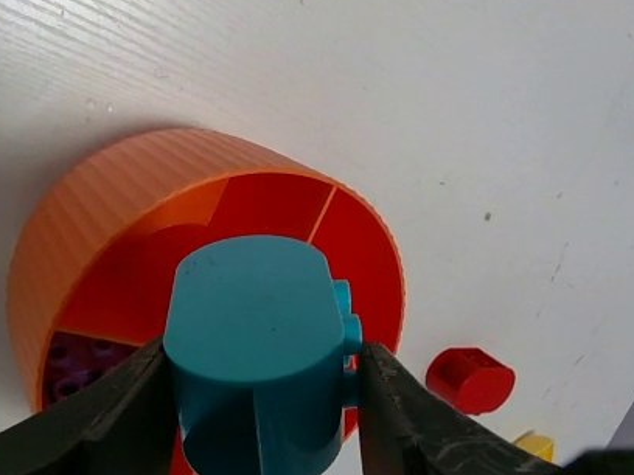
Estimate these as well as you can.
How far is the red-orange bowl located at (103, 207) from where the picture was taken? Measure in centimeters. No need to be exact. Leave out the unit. 19
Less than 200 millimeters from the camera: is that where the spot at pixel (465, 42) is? no
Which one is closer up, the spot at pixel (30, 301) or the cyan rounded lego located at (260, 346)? cyan rounded lego located at (260, 346)
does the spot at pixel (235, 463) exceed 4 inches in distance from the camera yes
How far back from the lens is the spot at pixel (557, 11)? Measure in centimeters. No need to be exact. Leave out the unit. 38
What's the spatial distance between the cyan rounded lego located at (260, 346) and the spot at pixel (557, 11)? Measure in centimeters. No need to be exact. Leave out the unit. 34
